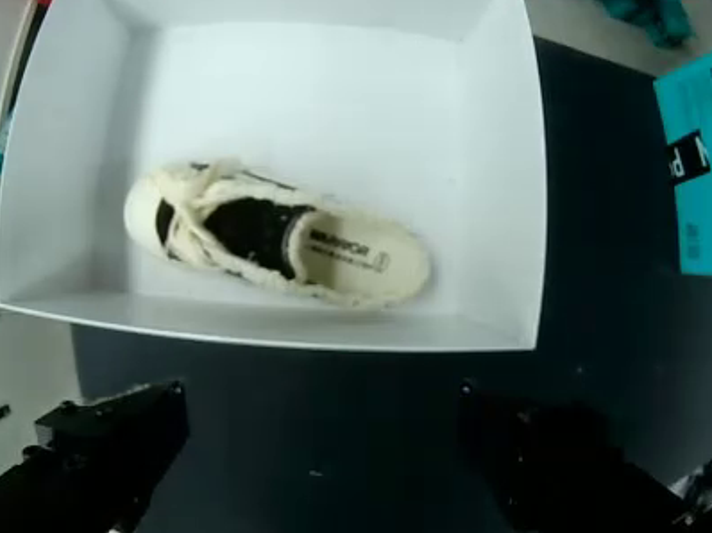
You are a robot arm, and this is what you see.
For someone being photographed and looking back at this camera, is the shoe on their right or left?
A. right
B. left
A
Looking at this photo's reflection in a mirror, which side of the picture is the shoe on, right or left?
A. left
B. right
B
